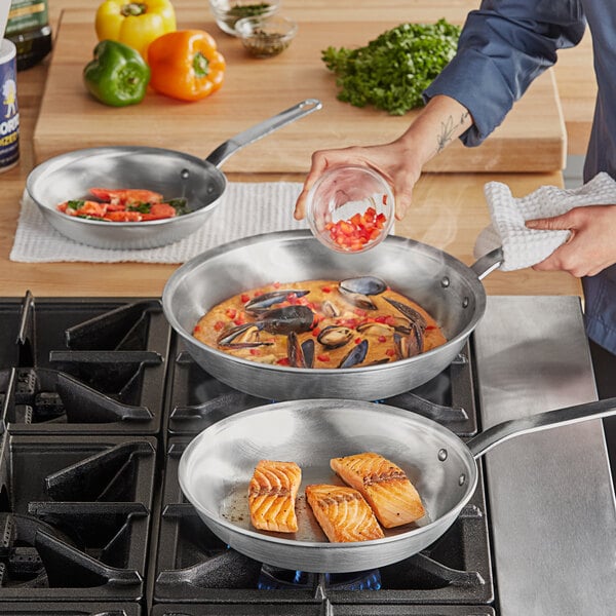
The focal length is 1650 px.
the stainless steel frying pan located at column 319, row 262 depth (from camera) - 1.63m
distance camera to the fresh parsley bunch located at column 393, row 66 - 1.90m
distant one of the white kitchen towel located at column 218, row 229, the salmon fillet located at column 381, row 487 - the white kitchen towel
pixel column 363, row 341 depth (from camera) - 1.52m
pixel column 421, row 150 observed depth - 1.62m
range to pixel column 116, row 461 - 1.40m
depth of pixel column 377, row 416 - 1.39m
